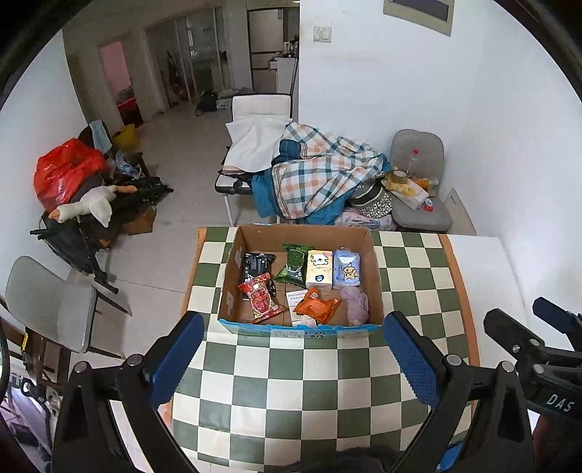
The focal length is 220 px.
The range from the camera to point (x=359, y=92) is 946 mm.
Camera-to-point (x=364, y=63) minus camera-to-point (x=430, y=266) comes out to 200 mm.
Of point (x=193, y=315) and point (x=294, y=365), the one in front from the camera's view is point (x=193, y=315).
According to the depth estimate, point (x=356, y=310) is 481 mm from the camera.
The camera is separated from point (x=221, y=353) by 472 mm.
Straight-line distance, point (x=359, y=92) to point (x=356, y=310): 1100 mm.
